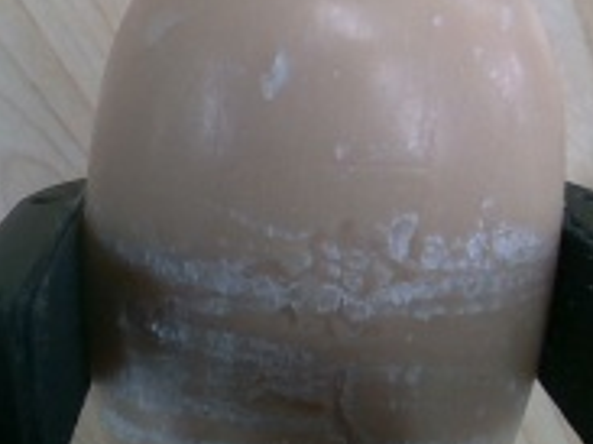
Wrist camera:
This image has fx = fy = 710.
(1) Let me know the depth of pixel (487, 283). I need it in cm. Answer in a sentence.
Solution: From the viewpoint of this photo, pixel (487, 283) is 7.9 cm away.
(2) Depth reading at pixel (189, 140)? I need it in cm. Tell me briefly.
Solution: The depth of pixel (189, 140) is 7.2 cm.
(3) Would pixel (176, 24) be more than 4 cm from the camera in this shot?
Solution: Yep
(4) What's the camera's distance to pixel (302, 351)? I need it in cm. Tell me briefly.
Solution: The distance from the camera to pixel (302, 351) is 7.8 cm.
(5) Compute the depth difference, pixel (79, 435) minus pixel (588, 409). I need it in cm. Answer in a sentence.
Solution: Compared with pixel (588, 409), pixel (79, 435) is farther from the lens by 7.1 cm.
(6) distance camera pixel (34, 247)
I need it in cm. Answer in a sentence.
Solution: As far as I can tell, pixel (34, 247) is 7.7 cm from the camera.
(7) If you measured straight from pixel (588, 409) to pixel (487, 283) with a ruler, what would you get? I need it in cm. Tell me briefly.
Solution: The Euclidean distance from pixel (588, 409) to pixel (487, 283) measures 2.1 cm.
